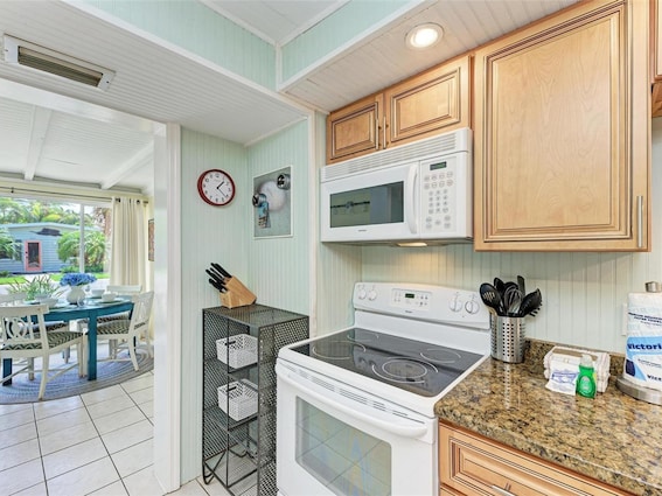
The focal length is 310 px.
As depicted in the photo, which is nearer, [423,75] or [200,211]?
[423,75]

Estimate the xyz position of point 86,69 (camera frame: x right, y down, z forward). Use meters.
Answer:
(-0.97, -0.71, 1.26)

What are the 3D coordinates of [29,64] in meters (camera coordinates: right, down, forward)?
(-1.13, -0.69, 1.19)

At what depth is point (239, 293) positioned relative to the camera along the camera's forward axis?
2018mm

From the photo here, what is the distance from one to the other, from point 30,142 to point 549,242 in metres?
4.30

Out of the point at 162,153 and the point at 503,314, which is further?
the point at 162,153

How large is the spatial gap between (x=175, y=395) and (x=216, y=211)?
1111mm

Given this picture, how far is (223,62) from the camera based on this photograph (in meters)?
1.35

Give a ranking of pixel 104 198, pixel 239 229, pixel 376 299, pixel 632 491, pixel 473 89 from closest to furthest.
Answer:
pixel 632 491, pixel 473 89, pixel 376 299, pixel 239 229, pixel 104 198

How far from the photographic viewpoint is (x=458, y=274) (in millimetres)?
1530

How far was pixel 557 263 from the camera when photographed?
4.15ft

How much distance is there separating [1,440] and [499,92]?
148 inches

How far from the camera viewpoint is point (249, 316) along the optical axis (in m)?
1.74

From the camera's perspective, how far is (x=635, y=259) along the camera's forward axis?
1110 mm

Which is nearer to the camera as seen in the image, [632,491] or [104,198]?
[632,491]

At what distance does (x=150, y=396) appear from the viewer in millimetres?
2997

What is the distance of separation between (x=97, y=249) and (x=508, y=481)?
19.2ft

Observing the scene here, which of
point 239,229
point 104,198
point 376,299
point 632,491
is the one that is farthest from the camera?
point 104,198

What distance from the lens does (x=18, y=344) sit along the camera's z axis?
298cm

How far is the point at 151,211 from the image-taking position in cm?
513

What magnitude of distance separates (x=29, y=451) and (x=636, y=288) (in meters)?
3.56

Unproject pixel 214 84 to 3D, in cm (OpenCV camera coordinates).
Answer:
(-52, -73, 142)

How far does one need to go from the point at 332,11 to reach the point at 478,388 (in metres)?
1.57
